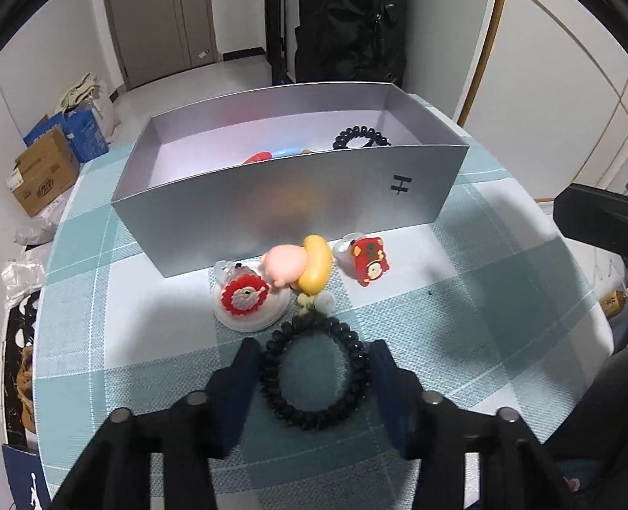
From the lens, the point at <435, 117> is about 5.6 in away.
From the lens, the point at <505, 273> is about 5.9 in away.
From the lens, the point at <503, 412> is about 2.2 in away.
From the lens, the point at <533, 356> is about 4.5 in away.
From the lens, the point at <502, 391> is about 4.2 in away.
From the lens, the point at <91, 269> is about 5.7 in away.
